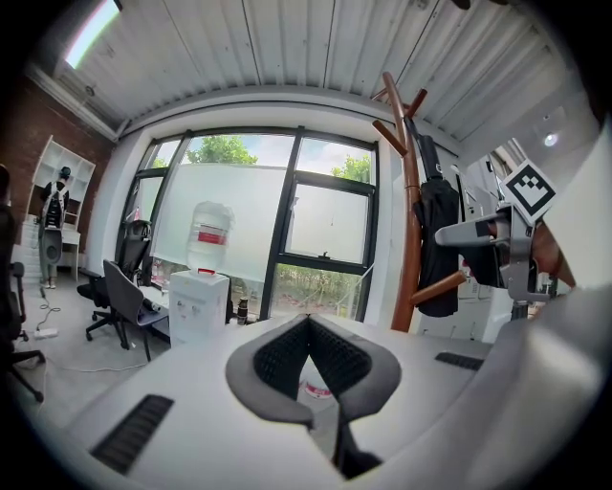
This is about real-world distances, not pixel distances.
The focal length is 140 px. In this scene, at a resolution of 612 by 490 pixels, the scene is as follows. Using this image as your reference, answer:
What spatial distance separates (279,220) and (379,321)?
46.93 inches

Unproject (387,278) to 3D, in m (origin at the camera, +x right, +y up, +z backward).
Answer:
(0.620, -0.252, -1.004)

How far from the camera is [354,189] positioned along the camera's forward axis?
1374 millimetres

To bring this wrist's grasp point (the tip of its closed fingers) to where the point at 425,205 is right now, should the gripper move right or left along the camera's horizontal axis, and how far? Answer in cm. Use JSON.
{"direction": "right", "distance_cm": 18.9}

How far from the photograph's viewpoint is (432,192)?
18.6cm

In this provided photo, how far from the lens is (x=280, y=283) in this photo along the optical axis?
1.32 metres

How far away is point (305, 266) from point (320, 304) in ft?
1.33

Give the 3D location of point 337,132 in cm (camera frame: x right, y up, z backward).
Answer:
(36.1, 132.3, -143.0)

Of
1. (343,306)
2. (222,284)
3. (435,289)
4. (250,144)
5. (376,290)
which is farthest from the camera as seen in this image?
(250,144)

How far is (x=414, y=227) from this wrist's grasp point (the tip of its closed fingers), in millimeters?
221

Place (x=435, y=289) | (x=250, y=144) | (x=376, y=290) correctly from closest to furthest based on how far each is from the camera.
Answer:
(x=435, y=289) → (x=376, y=290) → (x=250, y=144)

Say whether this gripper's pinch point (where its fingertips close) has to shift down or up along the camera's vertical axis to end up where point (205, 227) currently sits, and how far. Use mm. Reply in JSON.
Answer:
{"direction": "up", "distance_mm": 159}

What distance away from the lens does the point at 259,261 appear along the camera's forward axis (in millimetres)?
1329

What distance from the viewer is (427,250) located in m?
0.19

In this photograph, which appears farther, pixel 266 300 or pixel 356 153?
pixel 356 153

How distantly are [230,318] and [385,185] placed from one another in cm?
190.5

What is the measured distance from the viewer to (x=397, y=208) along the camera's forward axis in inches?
39.55

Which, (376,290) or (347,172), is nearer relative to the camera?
(376,290)

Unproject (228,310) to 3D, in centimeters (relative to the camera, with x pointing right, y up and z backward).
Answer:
(-68.0, -57.1, -110.5)

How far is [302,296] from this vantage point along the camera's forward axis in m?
1.32

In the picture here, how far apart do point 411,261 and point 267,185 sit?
4.844 ft

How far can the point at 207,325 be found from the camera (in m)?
0.69

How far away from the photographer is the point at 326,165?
1.46 m

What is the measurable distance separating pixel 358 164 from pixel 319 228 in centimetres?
90.3

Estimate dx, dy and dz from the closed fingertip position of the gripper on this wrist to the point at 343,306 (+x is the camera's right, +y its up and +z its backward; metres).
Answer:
(0.357, -0.551, -1.217)

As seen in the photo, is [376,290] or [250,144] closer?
[376,290]

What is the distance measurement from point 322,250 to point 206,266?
95.5 cm
